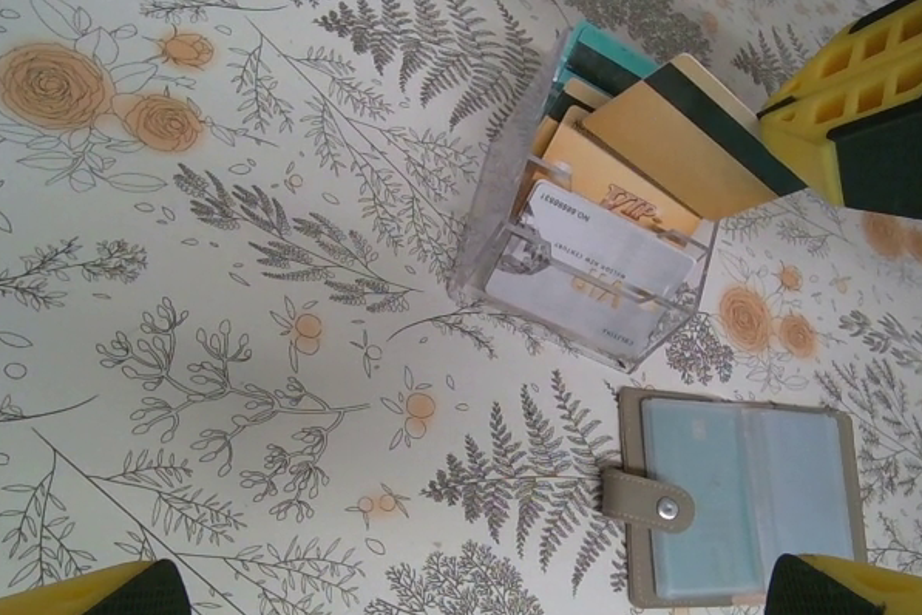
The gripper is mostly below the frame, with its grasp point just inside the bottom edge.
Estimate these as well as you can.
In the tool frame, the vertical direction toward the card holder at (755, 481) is down.
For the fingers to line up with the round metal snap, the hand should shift 8.9 cm right.
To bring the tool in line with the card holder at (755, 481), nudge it right.
